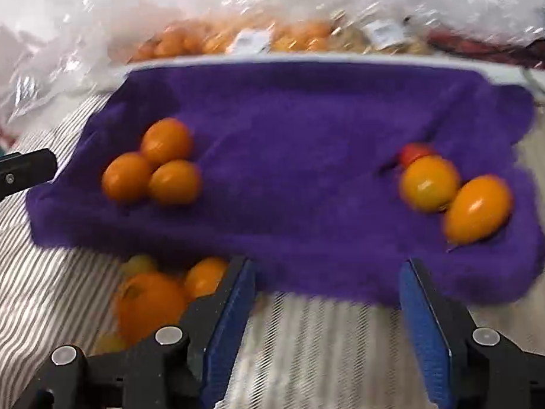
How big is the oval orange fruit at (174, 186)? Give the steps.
Physical span ≈ 3.0 cm
Edge pixels: (174, 160), (174, 205)
Span in the image = 205 - 160 = 45 px
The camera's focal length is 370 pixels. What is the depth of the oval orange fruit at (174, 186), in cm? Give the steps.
Distance = focal length * physical span / span in the image = 370 * 3.0 / 45 = 24.7 cm
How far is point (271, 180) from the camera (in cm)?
25.9
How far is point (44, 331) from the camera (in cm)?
17.3
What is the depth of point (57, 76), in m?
0.322
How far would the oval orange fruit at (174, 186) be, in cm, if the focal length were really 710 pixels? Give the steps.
Distance = focal length * physical span / span in the image = 710 * 3.0 / 45 = 47.3 cm
